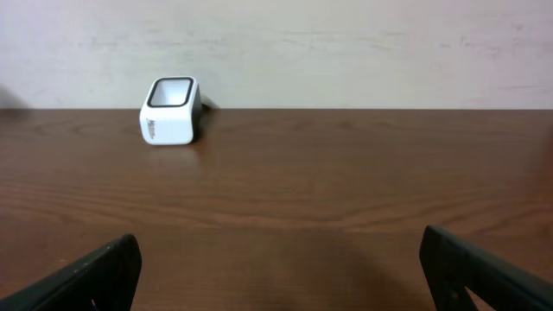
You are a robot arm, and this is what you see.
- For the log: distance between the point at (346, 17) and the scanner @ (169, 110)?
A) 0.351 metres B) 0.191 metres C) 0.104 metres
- A)
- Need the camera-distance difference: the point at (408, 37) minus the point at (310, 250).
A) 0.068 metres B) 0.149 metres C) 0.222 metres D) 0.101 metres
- C)
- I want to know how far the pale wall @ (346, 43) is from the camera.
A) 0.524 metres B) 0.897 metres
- A)
